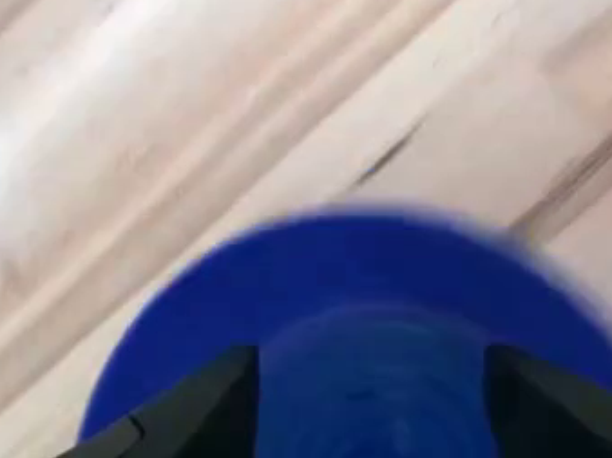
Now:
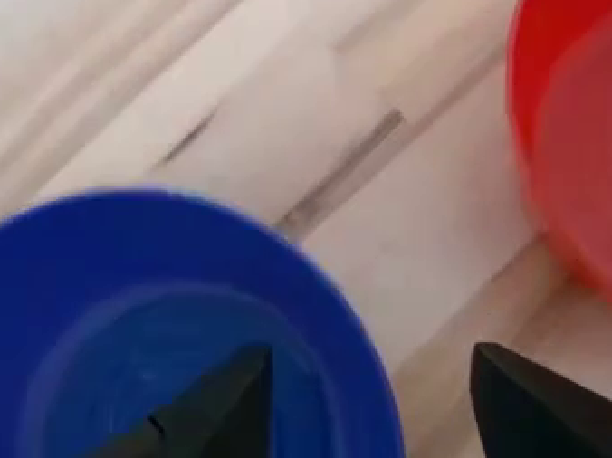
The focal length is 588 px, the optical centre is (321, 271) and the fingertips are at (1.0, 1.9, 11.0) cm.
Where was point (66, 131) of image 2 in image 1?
[257, 148]
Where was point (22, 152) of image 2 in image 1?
[213, 170]
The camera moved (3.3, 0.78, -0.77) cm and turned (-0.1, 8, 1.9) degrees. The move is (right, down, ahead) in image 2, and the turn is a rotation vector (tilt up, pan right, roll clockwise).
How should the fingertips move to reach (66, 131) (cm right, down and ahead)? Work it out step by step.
Same point in image 1: (257, 148)
Lens distortion: small
Without the rotation = (257, 148) rotated by (0.1, -8, -1.9) degrees = (168, 147)
Shift in x = 168 − 66 = 102 px
Pixels from centre = 168 − 321 = -153 px
Depth = (focal length × move right − pixels from centre × move ahead) / shift = (588 × 3.3 − (-153) × (-0.77)) / 102 = (1940.4 − 117.81) / 102 = 1822.59 / 102 = 17.9 cm
Right of the camera = (x − centre x) × depth / focal length = (66 − 321) × 17.9 / 588 = -7.8 cm
Down from the camera = (y − centre y) × depth / focal length = (131 − 271) × 17.9 / 588 = -4.3 cm
From the fingertips = (right, down, depth) − fingertips = (-7.8, -4.3, 17.9) − (1.0, 1.9, 11.0) = (-8.8, -6.2, 6.9) cm
If I closed now, would that point be between the fingertips? no
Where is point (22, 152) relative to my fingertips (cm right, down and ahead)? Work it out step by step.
Same point in image 1: (213, 170)
Lens distortion: small
Without the rotation = (213, 170) rotated by (0.1, -8, -1.9) degrees = (122, 170)
Shift in x = 122 − 22 = 100 px
Pixels from centre = 122 − 321 = -199 px
Depth = (focal length × move right − pixels from centre × move ahead) / shift = (588 × 3.3 − (-199) × (-0.77)) / 100 = (1940.4 − 153.23) / 100 = 1787.17 / 100 = 17.9 cm
Right of the camera = (x − centre x) × depth / focal length = (22 − 321) × 17.9 / 588 = -9.1 cm
Down from the camera = (y − centre y) × depth / focal length = (152 − 271) × 17.9 / 588 = -3.6 cm
From the fingertips = (right, down, depth) − fingertips = (-9.1, -3.6, 17.9) − (1.0, 1.9, 11.0) = (-10.1, -5.5, 6.9) cm
If I closed now, would that point be between the fingertips? no
